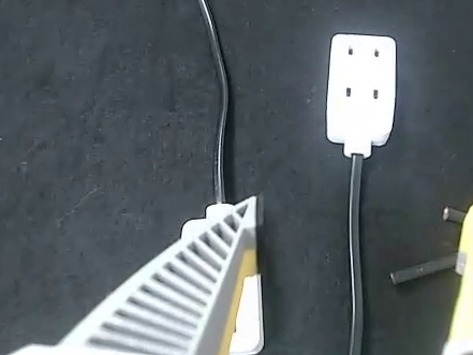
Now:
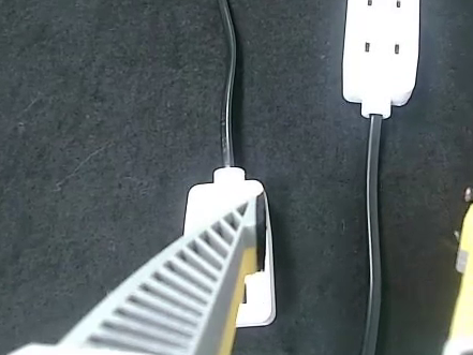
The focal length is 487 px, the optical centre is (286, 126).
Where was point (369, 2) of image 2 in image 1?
[350, 51]
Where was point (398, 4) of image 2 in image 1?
[376, 54]
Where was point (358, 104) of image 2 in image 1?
[341, 144]
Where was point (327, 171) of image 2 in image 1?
[312, 206]
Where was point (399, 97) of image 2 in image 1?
[378, 138]
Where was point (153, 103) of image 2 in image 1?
[150, 144]
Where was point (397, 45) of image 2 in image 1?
[376, 90]
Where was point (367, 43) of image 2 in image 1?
[348, 88]
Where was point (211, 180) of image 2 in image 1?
[204, 215]
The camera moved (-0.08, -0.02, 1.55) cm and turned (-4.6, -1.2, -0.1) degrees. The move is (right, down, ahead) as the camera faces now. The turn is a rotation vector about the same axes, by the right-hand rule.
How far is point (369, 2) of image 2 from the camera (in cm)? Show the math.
Match in image 1: (350, 51)
Lens distortion: small
Without the rotation = (350, 51) rotated by (4.6, 1.2, 0.1) degrees = (362, 10)
Parallax in y = 10 − 2 = 8 px, too small to triangulate
Estimated depth ≈ 19.8 cm
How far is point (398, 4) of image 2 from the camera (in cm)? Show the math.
Match in image 1: (376, 54)
Lens distortion: small
Without the rotation = (376, 54) rotated by (4.6, 1.2, 0.1) degrees = (388, 13)
Parallax in x = 388 − 398 = -10 px
Pixels from centre = 388 − 286 = 102 px
Depth = (focal length × move right − pixels from centre × move ahead) / parallax = (487 × (-0.08) − 102 × 1.55) / (-10) = (-38.96 − 158.1) / (-10) = -197.06 / (-10) = 19.7 cm
